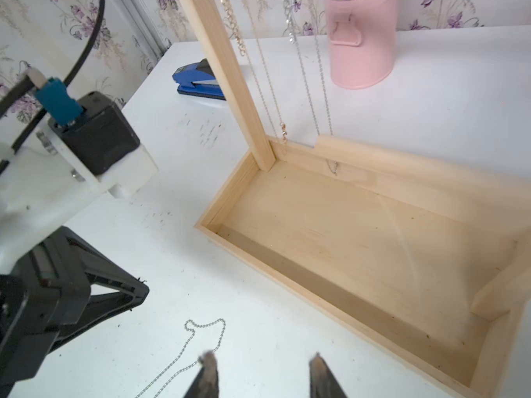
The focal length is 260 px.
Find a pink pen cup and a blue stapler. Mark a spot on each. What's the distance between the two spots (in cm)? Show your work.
Pink pen cup: at (361, 18), depth ≈ 31.3 cm
Blue stapler: at (194, 78), depth ≈ 48.6 cm
Gap in the image plane ≈ 24.1 cm
Depth gap = 48.6 - 31.3 = 17.3 cm
Total distance = √(gap in the image plane² + depth gap²) = √(24.1² + 17.3²) = 29.7 cm
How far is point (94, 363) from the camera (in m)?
0.322
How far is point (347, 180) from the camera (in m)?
0.317
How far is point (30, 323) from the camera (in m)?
0.126
